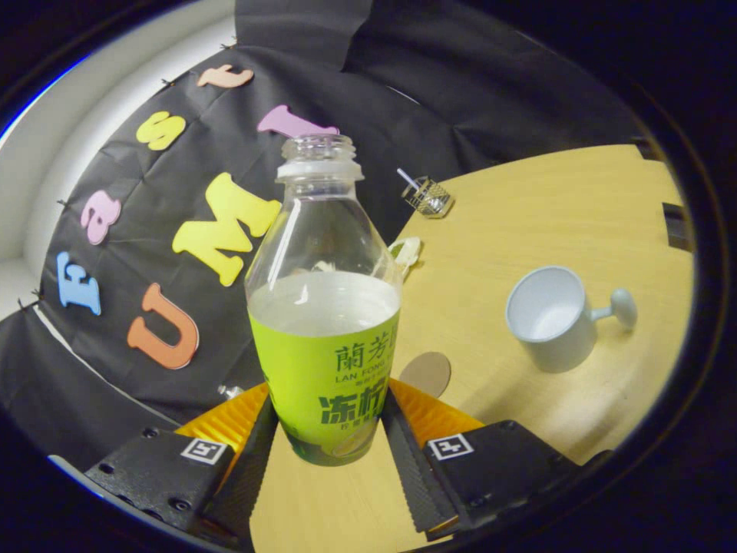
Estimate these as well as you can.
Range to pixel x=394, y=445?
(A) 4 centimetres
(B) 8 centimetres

(B) 8 centimetres

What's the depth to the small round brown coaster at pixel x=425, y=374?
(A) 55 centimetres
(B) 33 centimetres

(B) 33 centimetres

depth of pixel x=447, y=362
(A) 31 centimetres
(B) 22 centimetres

(A) 31 centimetres

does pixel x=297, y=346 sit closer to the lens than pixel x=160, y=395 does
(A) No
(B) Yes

(B) Yes

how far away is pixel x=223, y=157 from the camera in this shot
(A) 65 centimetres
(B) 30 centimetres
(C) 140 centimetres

(A) 65 centimetres

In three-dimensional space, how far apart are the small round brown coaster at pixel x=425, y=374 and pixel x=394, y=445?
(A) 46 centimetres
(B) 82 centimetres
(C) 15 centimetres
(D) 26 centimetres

(D) 26 centimetres

